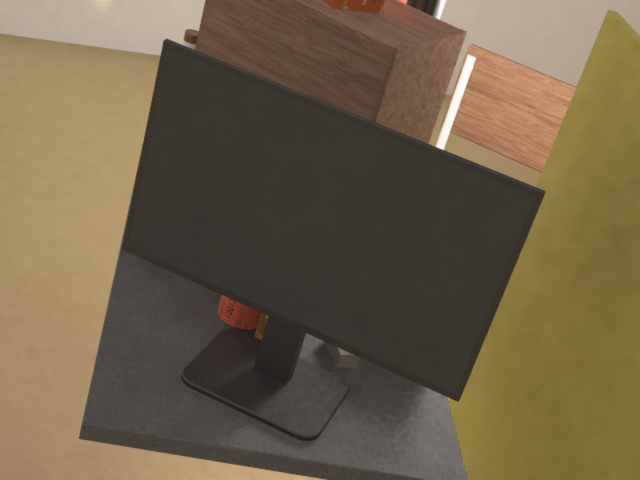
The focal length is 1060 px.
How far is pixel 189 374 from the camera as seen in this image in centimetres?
153.1

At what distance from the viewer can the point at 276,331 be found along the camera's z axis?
1539 millimetres

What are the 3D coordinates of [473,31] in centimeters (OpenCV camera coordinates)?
(74.7, -101.5, 518.0)

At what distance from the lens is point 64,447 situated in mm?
2503

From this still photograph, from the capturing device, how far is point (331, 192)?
1410mm

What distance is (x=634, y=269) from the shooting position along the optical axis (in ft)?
5.71

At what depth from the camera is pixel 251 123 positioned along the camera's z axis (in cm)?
141.4

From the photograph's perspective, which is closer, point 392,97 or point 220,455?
point 220,455

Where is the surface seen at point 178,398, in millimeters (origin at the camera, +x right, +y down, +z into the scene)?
(-199, 222, 1494)

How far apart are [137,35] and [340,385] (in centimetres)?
339.8

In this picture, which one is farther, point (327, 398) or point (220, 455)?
point (327, 398)

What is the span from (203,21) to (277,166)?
444mm

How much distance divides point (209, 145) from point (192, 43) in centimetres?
47.2

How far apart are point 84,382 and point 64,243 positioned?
0.66 meters

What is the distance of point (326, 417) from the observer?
152.8 centimetres

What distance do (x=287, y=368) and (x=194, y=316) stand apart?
0.668 ft

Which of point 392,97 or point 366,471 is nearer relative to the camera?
point 366,471

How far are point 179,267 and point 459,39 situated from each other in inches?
23.37

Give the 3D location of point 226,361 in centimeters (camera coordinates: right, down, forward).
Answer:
(-13.9, 18.0, 158.1)

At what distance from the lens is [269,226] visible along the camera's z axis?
4.803ft

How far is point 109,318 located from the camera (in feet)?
5.29
